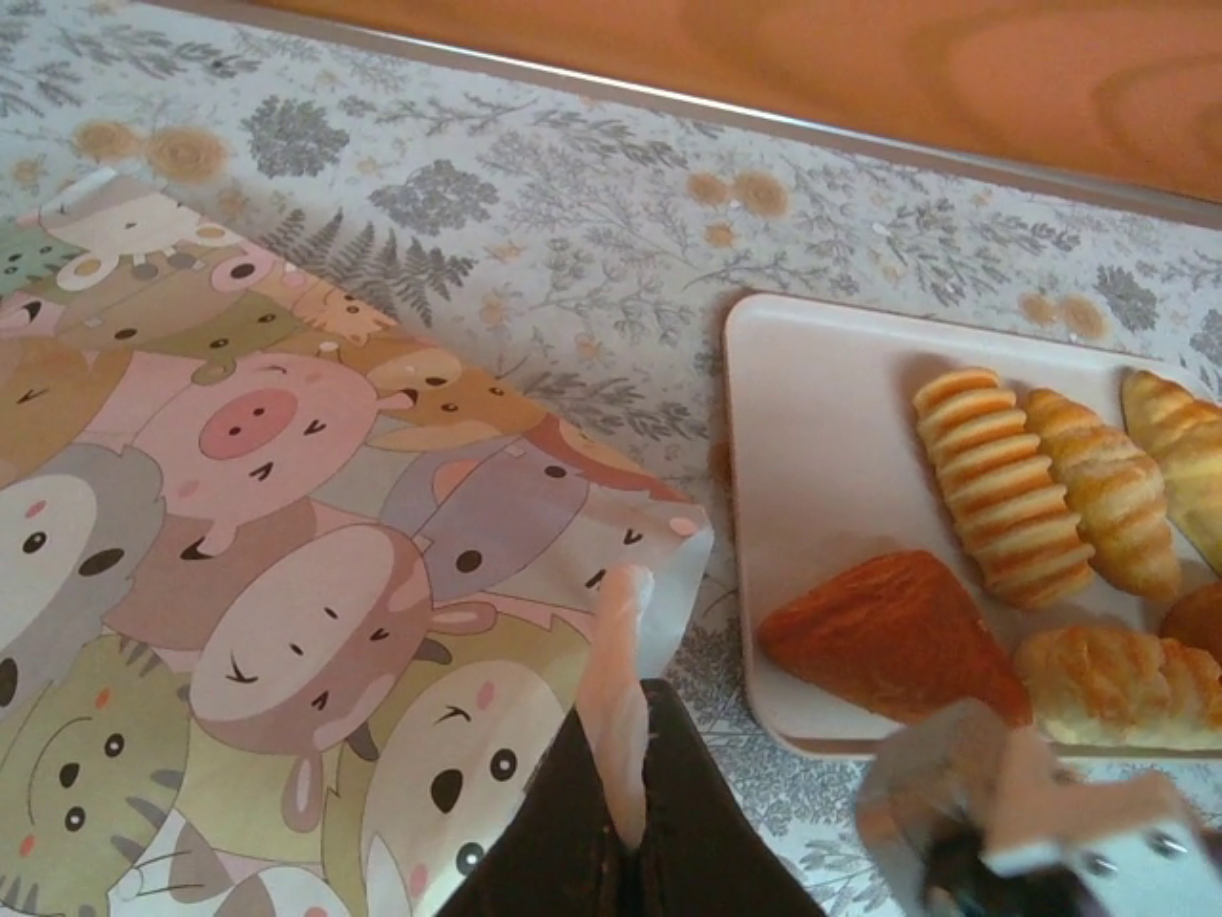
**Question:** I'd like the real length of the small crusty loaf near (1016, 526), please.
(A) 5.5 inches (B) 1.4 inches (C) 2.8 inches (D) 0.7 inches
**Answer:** A

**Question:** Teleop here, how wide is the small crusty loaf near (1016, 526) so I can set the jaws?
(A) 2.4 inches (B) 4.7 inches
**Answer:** A

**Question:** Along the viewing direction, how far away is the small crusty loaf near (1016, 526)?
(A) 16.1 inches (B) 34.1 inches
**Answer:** A

